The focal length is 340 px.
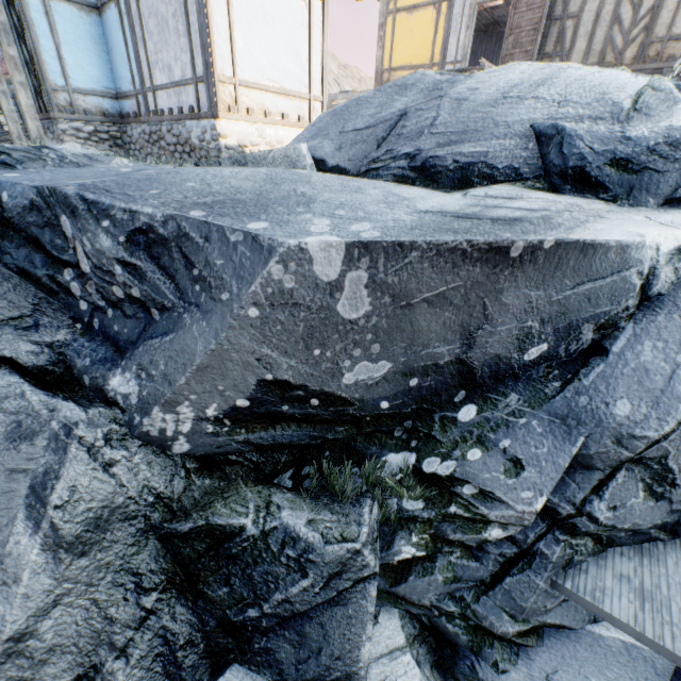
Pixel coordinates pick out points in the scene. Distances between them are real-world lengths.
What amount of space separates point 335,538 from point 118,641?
1690 mm

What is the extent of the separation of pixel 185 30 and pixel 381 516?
8.77m

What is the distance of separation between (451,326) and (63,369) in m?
2.91

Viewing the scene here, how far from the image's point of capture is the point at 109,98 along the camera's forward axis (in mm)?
9086

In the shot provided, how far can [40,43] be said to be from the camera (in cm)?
788

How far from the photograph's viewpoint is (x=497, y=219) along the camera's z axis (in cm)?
253

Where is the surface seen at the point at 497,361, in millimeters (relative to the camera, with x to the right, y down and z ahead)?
(1314, 174, 2852)

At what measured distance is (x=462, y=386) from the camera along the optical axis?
9.78ft

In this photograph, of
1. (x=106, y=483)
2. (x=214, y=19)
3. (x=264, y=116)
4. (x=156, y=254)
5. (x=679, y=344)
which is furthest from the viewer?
(x=264, y=116)

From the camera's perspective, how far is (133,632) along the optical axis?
2520mm

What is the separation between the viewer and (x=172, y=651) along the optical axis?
8.74ft

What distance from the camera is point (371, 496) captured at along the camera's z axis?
123 inches

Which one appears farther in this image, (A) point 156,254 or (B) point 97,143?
(B) point 97,143

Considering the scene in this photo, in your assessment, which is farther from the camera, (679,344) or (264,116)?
(264,116)

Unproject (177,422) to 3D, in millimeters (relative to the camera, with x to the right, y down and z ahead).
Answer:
(-1254, 633, 2615)

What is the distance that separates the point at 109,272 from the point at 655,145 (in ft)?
15.7

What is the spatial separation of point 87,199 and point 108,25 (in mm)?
10055

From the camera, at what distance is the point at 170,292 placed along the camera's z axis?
225 centimetres

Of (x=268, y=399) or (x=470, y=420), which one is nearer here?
(x=268, y=399)

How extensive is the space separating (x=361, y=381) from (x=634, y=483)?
101 inches

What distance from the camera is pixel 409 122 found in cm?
425

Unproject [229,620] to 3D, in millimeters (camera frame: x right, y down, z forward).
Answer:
(-910, 2295, 2787)

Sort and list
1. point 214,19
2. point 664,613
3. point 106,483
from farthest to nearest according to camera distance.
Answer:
point 214,19
point 664,613
point 106,483
